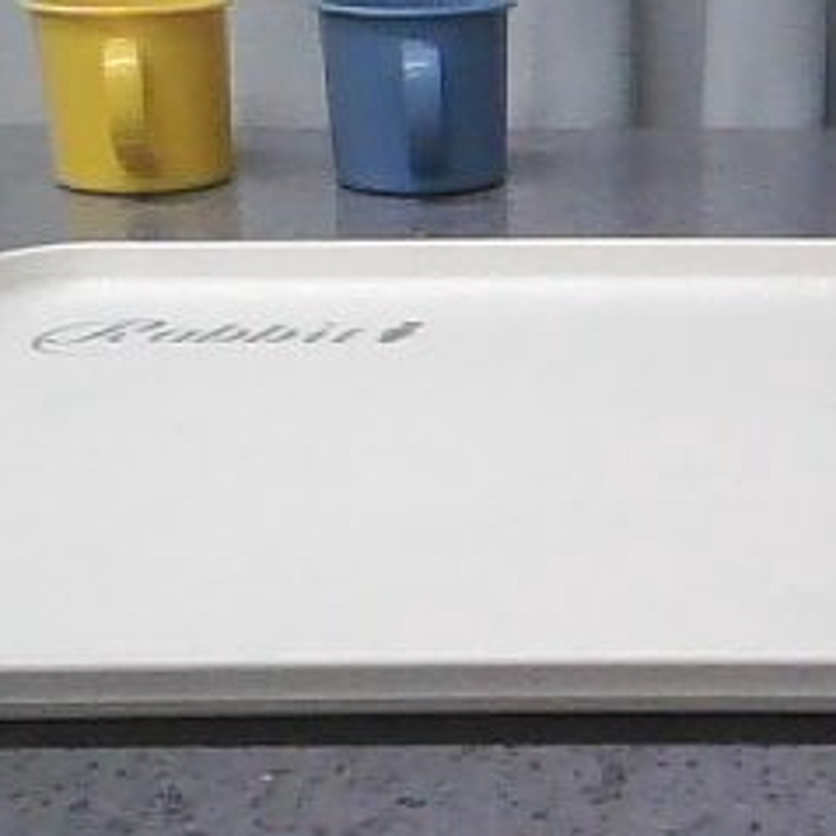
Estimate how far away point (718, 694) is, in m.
0.265
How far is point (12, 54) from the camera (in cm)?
76.4
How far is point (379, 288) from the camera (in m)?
0.503
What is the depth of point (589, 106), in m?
0.769
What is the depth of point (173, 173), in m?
0.633
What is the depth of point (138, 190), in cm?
63.1
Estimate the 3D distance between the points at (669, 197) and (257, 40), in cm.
21.1
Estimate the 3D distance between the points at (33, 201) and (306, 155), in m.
0.128
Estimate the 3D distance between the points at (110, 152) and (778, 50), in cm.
29.8
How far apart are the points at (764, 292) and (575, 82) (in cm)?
30.2
